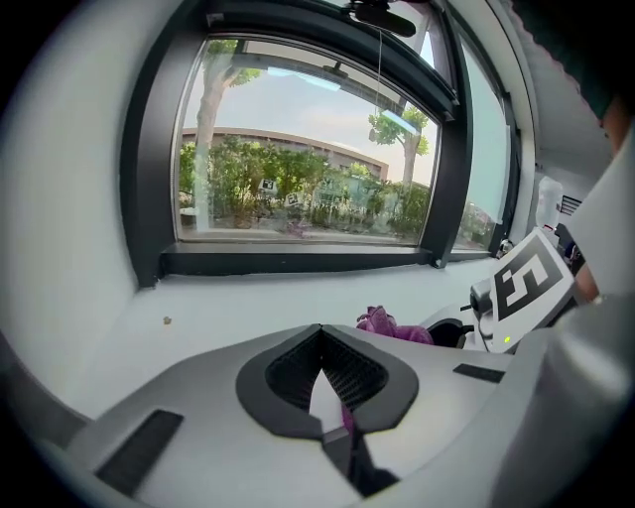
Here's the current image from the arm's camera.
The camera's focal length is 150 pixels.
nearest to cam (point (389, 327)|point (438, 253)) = Point (389, 327).
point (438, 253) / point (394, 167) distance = 37.9 cm.
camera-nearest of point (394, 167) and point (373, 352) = Point (373, 352).
